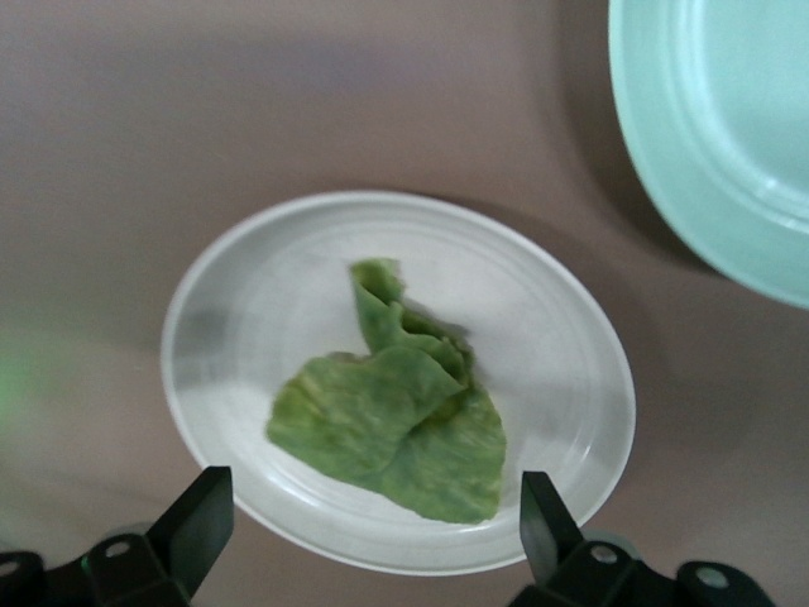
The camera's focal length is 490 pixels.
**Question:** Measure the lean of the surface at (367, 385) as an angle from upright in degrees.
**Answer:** 65 deg

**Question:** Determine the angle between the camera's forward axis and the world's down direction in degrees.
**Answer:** 33 deg

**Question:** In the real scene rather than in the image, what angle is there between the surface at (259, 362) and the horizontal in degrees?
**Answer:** 12 deg

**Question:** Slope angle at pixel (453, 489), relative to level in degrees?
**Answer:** 17 deg

